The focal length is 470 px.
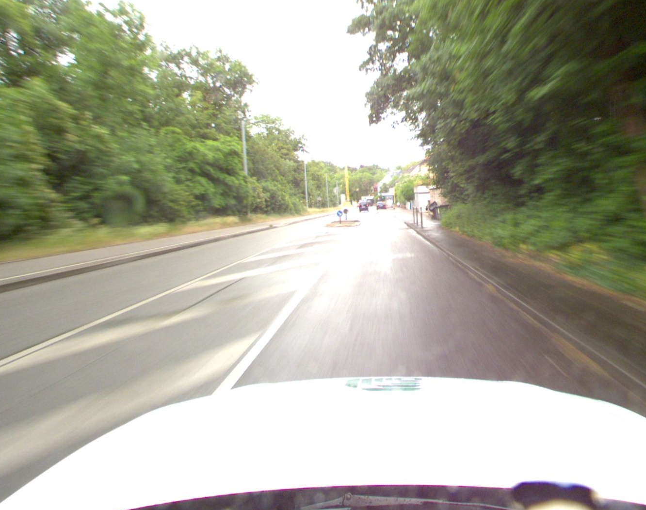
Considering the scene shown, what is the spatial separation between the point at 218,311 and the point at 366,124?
24414mm

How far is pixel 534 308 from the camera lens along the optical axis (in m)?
6.03

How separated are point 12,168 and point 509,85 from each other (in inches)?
558

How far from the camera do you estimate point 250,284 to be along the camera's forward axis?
9295 mm

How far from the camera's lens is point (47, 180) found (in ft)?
65.2

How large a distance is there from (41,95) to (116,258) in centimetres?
925

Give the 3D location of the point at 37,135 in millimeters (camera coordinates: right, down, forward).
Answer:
(-10995, -4697, 19401)

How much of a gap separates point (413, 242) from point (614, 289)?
437 inches

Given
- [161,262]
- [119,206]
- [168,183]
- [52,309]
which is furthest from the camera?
[168,183]

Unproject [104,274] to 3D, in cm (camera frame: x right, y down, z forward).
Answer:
(-493, 38, 1159)

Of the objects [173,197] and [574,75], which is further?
[173,197]

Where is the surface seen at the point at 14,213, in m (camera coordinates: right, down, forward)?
(-9.43, -1.37, 15.81)

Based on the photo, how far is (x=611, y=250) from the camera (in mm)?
7390

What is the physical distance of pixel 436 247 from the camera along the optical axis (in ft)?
49.4

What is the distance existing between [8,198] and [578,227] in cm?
1581

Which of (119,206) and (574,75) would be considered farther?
(119,206)

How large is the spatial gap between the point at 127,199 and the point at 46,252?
19.3ft

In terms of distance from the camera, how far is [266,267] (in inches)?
451

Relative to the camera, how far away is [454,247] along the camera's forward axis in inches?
539

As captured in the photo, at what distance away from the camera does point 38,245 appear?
620 inches

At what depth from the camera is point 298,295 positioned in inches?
316

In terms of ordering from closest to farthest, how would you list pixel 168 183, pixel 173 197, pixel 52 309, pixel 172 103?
pixel 52 309, pixel 168 183, pixel 173 197, pixel 172 103

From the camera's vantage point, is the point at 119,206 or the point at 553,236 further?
the point at 119,206
